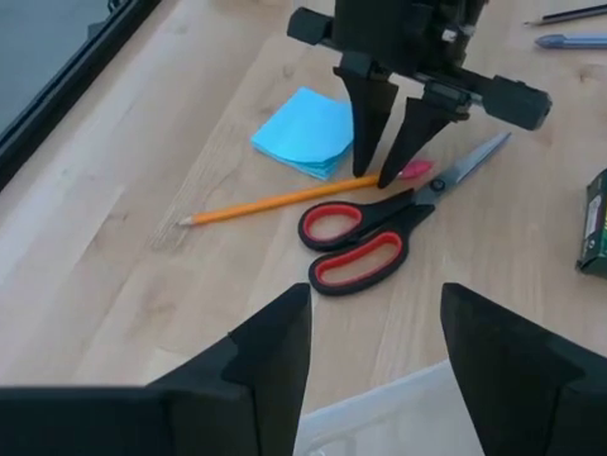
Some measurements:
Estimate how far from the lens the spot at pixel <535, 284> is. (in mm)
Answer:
251
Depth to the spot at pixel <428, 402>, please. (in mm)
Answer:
223
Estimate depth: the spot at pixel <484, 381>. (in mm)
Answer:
78
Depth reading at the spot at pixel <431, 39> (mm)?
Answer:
229
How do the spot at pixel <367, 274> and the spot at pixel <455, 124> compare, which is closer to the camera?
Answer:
spot at pixel <367, 274>
